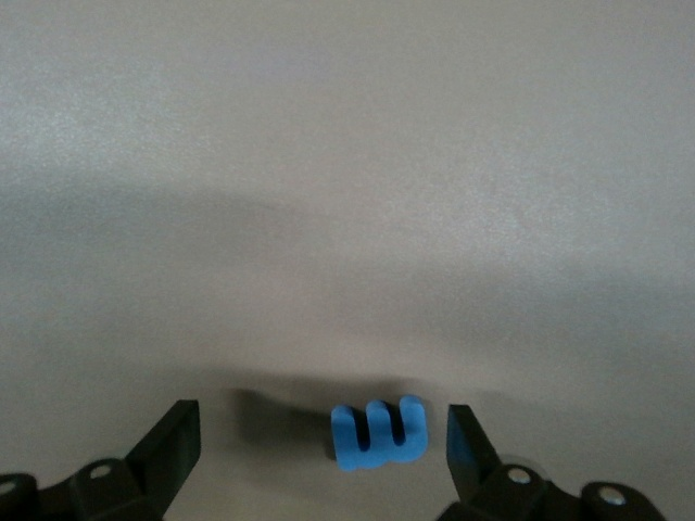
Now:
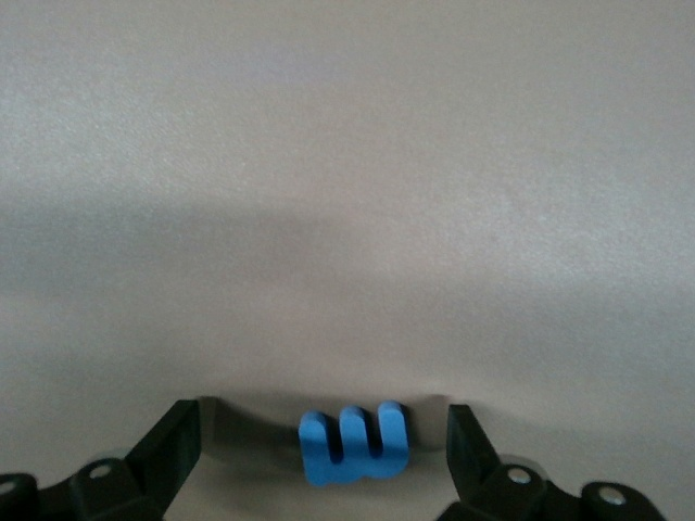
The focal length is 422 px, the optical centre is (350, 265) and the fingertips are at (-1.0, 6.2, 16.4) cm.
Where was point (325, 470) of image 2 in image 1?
[354, 457]
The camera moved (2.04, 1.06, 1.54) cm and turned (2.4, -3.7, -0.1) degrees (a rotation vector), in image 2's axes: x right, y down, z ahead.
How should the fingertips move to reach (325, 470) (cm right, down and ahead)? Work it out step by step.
In image 1: (354, 457)
Lens distortion: small
With the camera's turn undone = (354, 457) rotated by (-2.4, 3.7, 0.1) degrees = (381, 479)
Disparity in x = 381 − 325 = 56 px
Pixels from centre = 381 − 350 = 31 px
Depth = (focal length × move right − pixels from centre × move ahead) ÷ disparity = (422 × 2.04 − 31 × 1.54) ÷ 56 = (860.88 − 47.74) ÷ 56 = 813.14 ÷ 56 = 14.5 cm
Right of the camera = (x − centre x) × depth ÷ focal length = (325 − 350) × 14.5 ÷ 422 = -0.9 cm
Down from the camera = (y − centre y) × depth ÷ focal length = (470 − 265) × 14.5 ÷ 422 = 7.0 cm
From the fingertips = (right, down, depth) − fingertips = (-0.9, 7.0, 14.5) − (-1.0, 6.2, 16.4) = (0.1, 0.8, -1.9) cm
Between the fingers? yes
